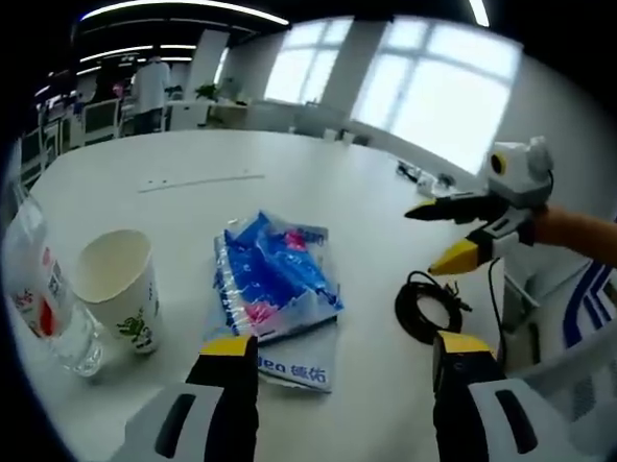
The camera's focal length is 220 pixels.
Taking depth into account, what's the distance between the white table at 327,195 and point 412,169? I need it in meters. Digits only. 0.97
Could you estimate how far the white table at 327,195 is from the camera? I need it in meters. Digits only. 0.49
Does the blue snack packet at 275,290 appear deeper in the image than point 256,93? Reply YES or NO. NO
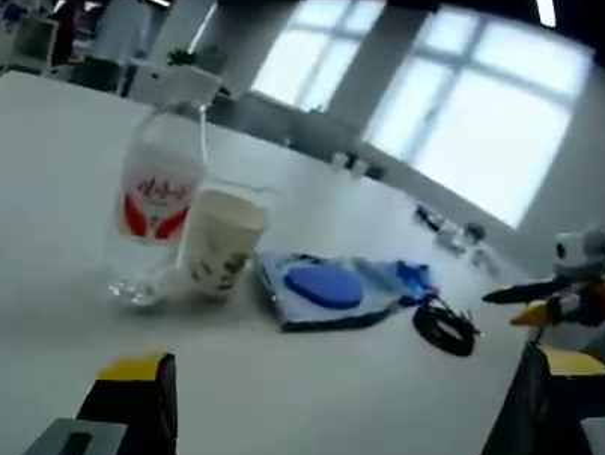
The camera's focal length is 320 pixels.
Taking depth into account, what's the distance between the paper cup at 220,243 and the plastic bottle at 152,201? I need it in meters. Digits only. 0.07
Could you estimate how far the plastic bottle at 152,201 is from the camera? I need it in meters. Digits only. 0.19
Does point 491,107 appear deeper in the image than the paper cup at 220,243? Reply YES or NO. YES
